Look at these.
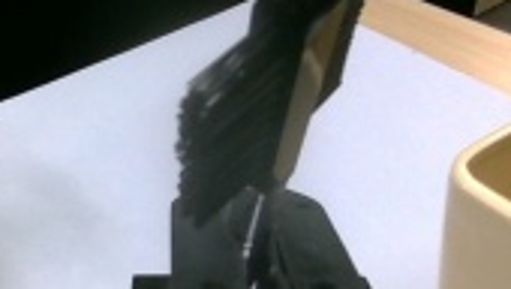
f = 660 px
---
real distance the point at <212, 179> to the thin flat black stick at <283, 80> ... 1.5 centimetres
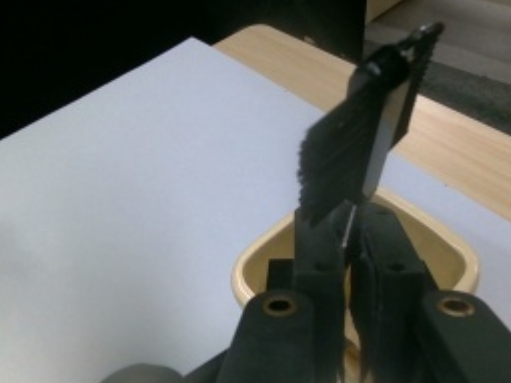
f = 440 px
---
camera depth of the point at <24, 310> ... 33.9 centimetres
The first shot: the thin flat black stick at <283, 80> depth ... 8.2 centimetres
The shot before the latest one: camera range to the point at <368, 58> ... 53.3 centimetres
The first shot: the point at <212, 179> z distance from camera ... 8.0 centimetres
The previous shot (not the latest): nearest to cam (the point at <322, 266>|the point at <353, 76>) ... The point at <322, 266>
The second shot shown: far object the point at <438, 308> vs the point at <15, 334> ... The point at <15, 334>
